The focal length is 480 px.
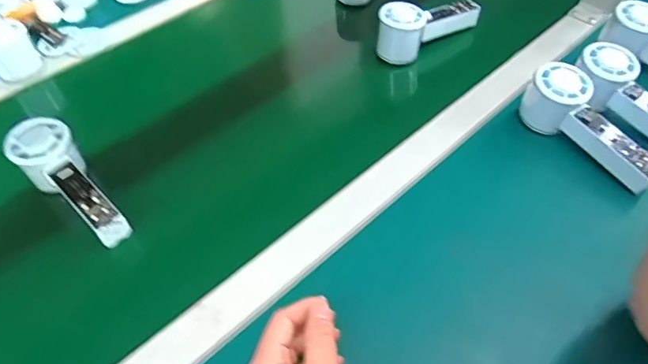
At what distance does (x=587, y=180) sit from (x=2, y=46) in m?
0.695

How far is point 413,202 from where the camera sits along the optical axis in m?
0.487

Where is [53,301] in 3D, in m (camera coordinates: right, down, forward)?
(-0.359, 0.157, 0.660)

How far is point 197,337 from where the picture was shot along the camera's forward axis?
40.8cm

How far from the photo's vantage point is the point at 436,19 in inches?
24.28

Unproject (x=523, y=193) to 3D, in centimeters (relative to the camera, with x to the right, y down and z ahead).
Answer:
(20.9, 1.1, 50.3)

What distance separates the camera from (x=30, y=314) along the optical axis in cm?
64.1

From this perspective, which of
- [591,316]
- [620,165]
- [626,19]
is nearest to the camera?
[591,316]

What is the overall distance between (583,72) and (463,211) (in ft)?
0.671

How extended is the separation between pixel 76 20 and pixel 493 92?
0.600 m

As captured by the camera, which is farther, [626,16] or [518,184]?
[626,16]

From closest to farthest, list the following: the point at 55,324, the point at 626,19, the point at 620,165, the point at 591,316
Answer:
the point at 591,316
the point at 620,165
the point at 626,19
the point at 55,324

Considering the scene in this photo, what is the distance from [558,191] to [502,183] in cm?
5.7

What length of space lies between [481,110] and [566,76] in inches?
3.93

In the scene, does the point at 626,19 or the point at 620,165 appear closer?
the point at 620,165

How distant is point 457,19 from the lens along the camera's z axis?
62.4 centimetres

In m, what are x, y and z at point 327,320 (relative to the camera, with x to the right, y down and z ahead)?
(0.003, 0.097, 0.348)

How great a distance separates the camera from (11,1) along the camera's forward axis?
691 mm

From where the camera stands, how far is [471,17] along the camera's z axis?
2.086 feet

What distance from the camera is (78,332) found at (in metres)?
0.667

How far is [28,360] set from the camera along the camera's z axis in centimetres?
63.3

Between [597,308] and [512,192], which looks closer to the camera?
[597,308]

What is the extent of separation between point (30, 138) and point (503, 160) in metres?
0.483
